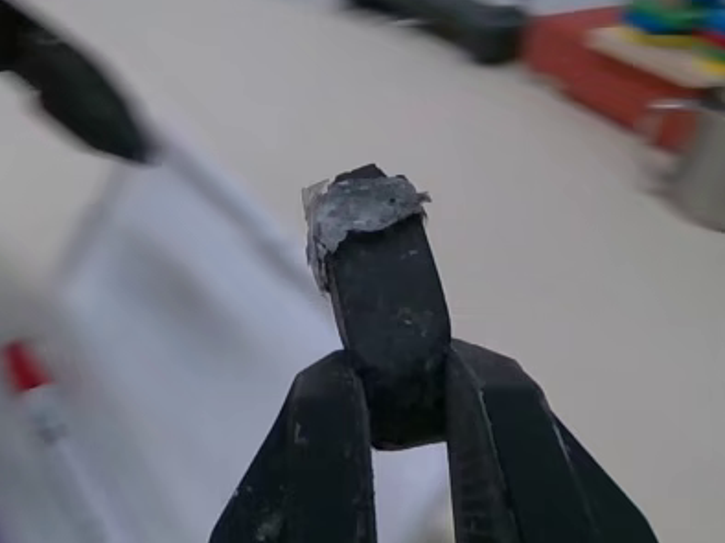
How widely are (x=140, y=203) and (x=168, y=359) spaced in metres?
0.068

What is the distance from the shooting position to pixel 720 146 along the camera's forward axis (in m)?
0.447

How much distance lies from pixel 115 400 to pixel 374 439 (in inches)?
7.87

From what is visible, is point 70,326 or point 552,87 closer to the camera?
point 70,326

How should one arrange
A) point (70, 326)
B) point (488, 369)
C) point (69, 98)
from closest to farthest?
point (488, 369) → point (69, 98) → point (70, 326)

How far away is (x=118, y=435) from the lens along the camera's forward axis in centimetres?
25.8

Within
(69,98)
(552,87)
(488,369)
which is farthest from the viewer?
(552,87)

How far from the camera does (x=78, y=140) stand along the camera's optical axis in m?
0.222

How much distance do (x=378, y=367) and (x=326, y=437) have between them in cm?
2.3

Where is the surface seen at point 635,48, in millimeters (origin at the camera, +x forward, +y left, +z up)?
(540, -200, 162)

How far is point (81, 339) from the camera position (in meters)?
0.293

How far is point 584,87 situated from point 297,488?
0.570m

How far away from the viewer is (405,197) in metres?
0.108

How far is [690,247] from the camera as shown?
45.4 centimetres

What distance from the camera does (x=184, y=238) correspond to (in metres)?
0.261

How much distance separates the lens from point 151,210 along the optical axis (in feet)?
0.914

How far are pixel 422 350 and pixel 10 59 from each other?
19.8 centimetres

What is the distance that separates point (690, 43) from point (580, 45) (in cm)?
8.0

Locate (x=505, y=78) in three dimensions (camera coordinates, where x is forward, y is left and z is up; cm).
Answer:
(64.6, -12.6, 16.9)

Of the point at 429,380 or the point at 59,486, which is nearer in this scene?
the point at 429,380

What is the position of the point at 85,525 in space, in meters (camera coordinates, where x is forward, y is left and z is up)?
(0.229, 0.090, -0.083)

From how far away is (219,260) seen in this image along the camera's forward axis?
0.247 meters
